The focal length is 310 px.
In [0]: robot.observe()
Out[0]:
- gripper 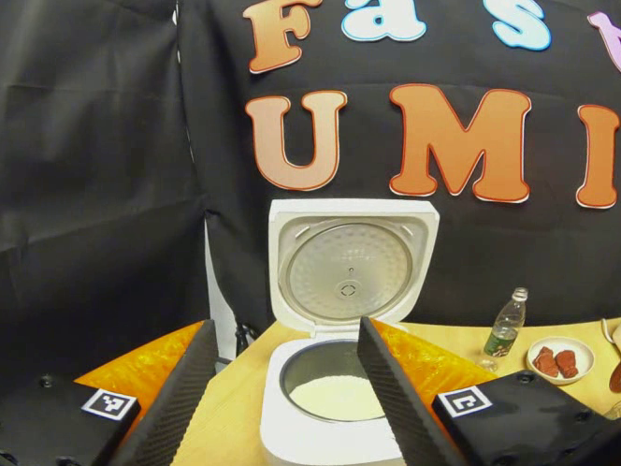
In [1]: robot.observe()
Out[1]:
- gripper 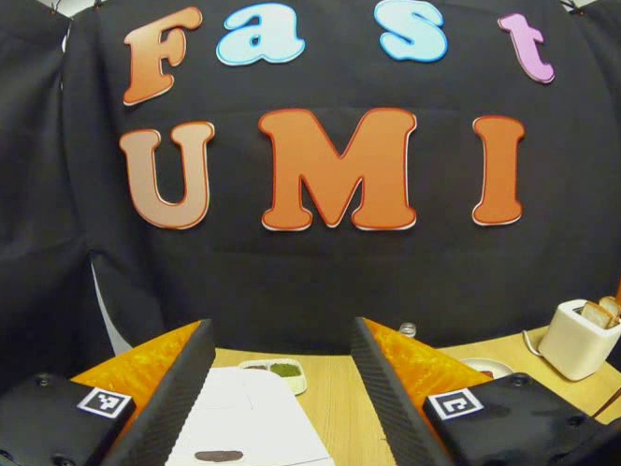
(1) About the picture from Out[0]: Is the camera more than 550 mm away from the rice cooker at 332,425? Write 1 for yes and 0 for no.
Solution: 0
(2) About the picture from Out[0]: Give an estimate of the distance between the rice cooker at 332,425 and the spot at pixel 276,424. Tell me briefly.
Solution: Around 65 mm.
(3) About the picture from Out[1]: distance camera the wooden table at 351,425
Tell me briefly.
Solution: Maybe 459 mm.
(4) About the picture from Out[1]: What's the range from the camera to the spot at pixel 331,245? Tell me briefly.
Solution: Depth: 668 mm.
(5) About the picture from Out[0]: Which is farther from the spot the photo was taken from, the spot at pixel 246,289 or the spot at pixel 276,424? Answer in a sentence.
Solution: That would be the spot at pixel 246,289.
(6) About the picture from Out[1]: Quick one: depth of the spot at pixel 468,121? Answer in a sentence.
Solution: Its depth is about 565 mm.
